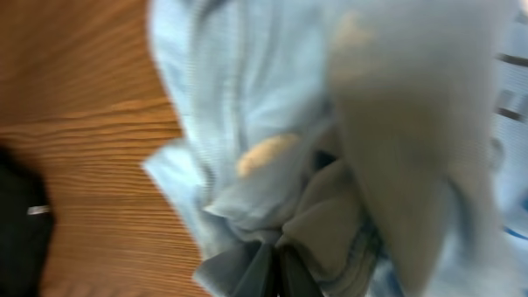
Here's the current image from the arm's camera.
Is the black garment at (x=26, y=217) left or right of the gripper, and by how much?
left 23.1 cm
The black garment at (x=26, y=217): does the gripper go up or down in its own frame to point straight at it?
down
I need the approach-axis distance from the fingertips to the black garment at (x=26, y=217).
about 13.8 cm
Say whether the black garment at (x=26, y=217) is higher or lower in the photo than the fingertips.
higher
